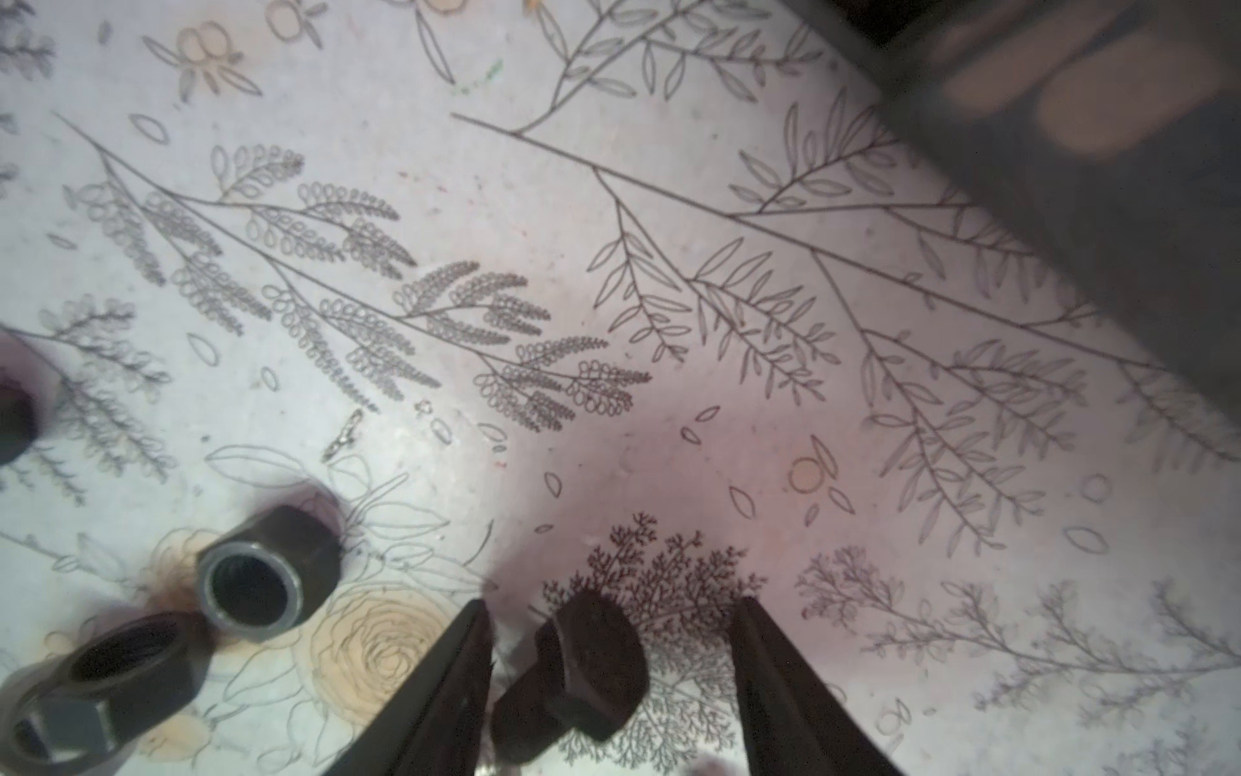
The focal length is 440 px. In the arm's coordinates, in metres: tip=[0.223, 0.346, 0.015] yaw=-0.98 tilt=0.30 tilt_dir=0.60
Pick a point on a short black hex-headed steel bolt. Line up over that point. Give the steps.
Short black hex-headed steel bolt: at (562, 690)
Going straight down, the gripper lands at: (608, 626)
Offset right in the picture ≈ -0.009 m
Offset up in the picture ≈ -0.005 m
Picture right, in the arm's axes = (cos(yaw), sin(yaw)) = (cos(-0.98), sin(-0.98)) = (0.557, -0.830)
Picture up, in the arm's axes = (-sin(yaw), cos(yaw)) = (0.830, 0.557)
Move = offset right × picture right + offset up × picture up = -0.009 × (0.557, -0.830) + (-0.005) × (0.830, 0.557) = (-0.009, 0.005) m
Goal = tip + move = (0.223, 0.346) + (-0.009, 0.005) = (0.214, 0.351) m
Length of the move = √((-0.009)² + 0.005²) = 0.010 m
Already lined up (within 0.02 m)? 0.010 < 0.02, so yes
